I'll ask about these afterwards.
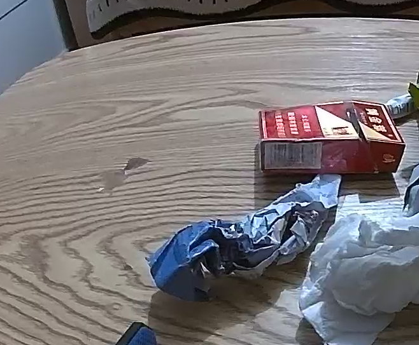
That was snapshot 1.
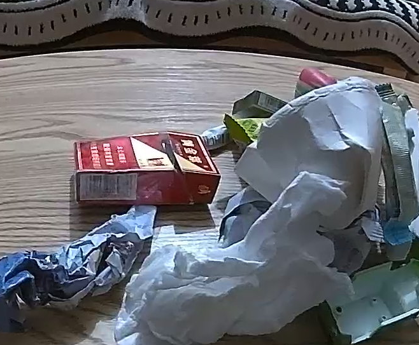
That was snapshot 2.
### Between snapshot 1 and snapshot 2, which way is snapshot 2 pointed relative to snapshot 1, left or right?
right

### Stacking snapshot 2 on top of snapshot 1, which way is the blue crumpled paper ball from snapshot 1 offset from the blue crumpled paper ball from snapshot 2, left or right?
right

